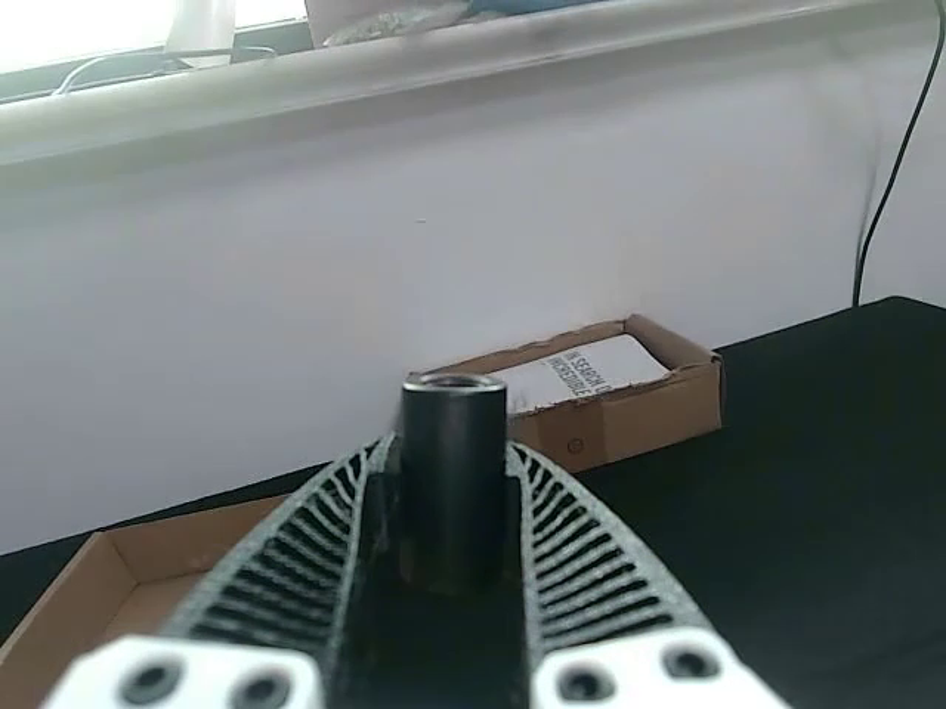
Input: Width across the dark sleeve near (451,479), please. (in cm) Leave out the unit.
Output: 2.0
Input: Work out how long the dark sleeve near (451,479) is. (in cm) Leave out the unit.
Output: 4.1
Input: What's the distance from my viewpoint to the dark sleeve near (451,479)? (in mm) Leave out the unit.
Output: 123
